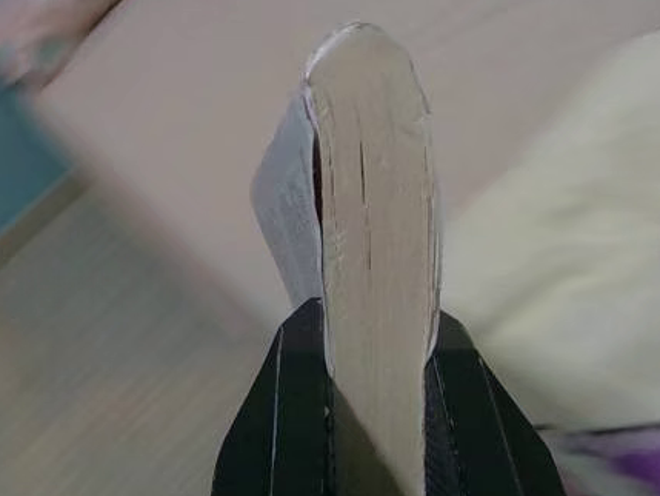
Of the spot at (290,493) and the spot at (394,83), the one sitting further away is the spot at (394,83).
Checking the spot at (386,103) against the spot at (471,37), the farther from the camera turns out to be the spot at (471,37).
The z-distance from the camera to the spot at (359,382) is 82 mm.
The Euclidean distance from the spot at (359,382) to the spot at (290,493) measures 20 mm.
